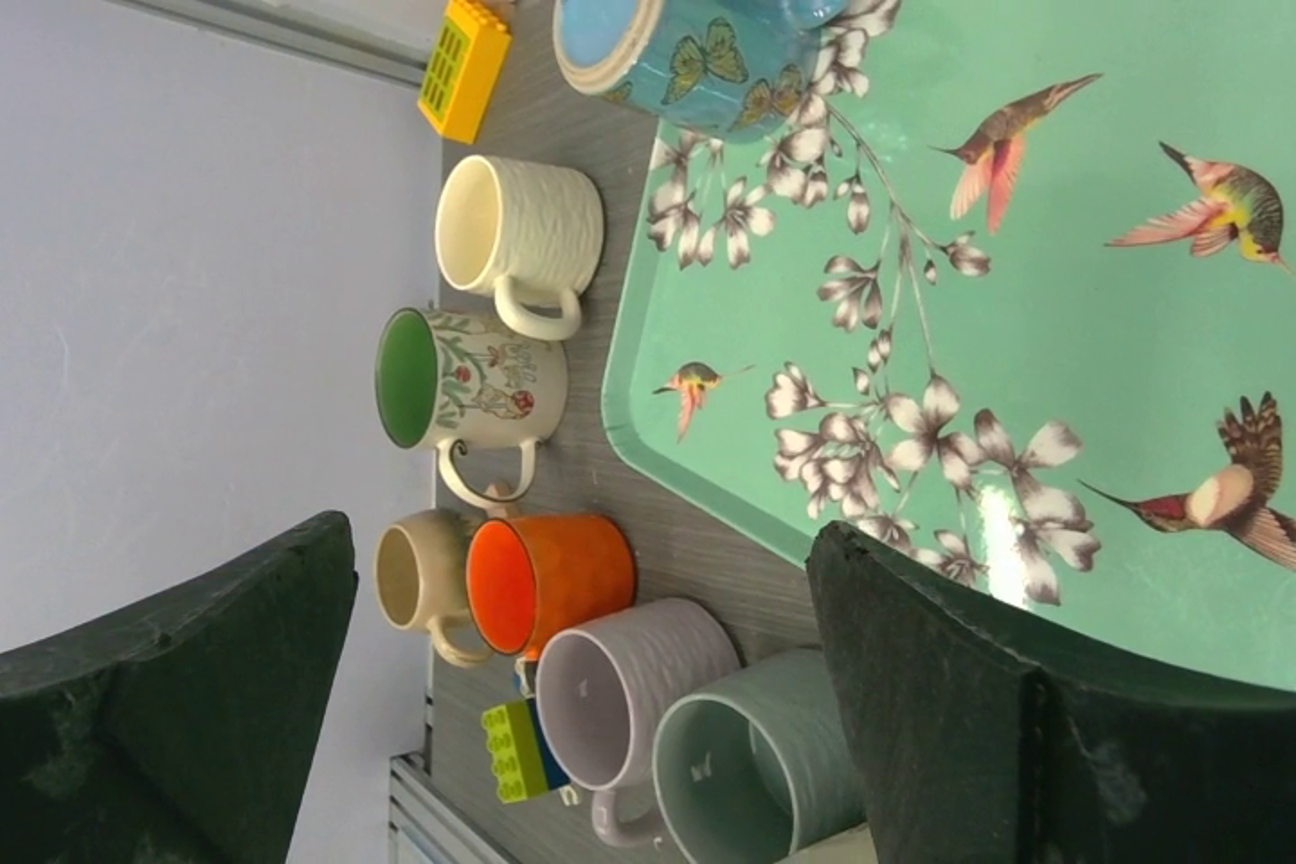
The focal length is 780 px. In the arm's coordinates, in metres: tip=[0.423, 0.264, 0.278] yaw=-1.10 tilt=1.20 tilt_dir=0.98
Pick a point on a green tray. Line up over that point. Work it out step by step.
Green tray: pixel (1095, 351)
Spot straight below the gripper: (1089, 514)
Offset right in the picture ≈ 0.007 m
Offset up in the picture ≈ 0.064 m
Picture right, in the arm's axes = (cos(yaw), sin(yaw)) = (cos(-1.10), sin(-1.10)) = (0.454, -0.891)
Picture up, in the arm's axes = (-sin(yaw), cos(yaw)) = (0.891, 0.454)
Move = offset right * picture right + offset up * picture up = 0.007 * (0.454, -0.891) + 0.064 * (0.891, 0.454) = (0.060, 0.023) m
New position = tip + move = (0.423, 0.264) + (0.060, 0.023) = (0.483, 0.287) m
Distance to move = sqrt(0.060^2 + 0.023^2) = 0.064 m
Already lined up (within 0.02 m)? 0.064 >= 0.02, so no
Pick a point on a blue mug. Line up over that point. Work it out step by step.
Blue mug: pixel (702, 62)
Spot straight below the gripper: (1089, 514)
Offset right in the picture ≈ -0.124 m
Offset up in the picture ≈ 0.213 m
Picture right, in the arm's axes = (cos(yaw), sin(yaw)) = (cos(-1.10), sin(-1.10)) = (0.454, -0.891)
Picture up, in the arm's axes = (-sin(yaw), cos(yaw)) = (0.891, 0.454)
Move = offset right * picture right + offset up * picture up = -0.124 * (0.454, -0.891) + 0.213 * (0.891, 0.454) = (0.133, 0.207) m
New position = tip + move = (0.423, 0.264) + (0.133, 0.207) = (0.556, 0.471) m
Distance to move = sqrt(0.133^2 + 0.207^2) = 0.246 m
Already lined up (within 0.02 m)? 0.246 >= 0.02, so no
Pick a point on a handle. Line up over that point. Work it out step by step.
Handle: pixel (544, 328)
Spot straight below the gripper: (1089, 514)
Offset right in the picture ≈ -0.308 m
Offset up in the picture ≈ 0.122 m
Picture right, in the arm's axes = (cos(yaw), sin(yaw)) = (cos(-1.10), sin(-1.10)) = (0.454, -0.891)
Picture up, in the arm's axes = (-sin(yaw), cos(yaw)) = (0.891, 0.454)
Move = offset right * picture right + offset up * picture up = -0.308 * (0.454, -0.891) + 0.122 * (0.891, 0.454) = (-0.031, 0.330) m
New position = tip + move = (0.423, 0.264) + (-0.031, 0.330) = (0.392, 0.594) m
Distance to move = sqrt((-0.031)^2 + 0.330^2) = 0.331 m
Already lined up (within 0.02 m)? 0.331 >= 0.02, so no
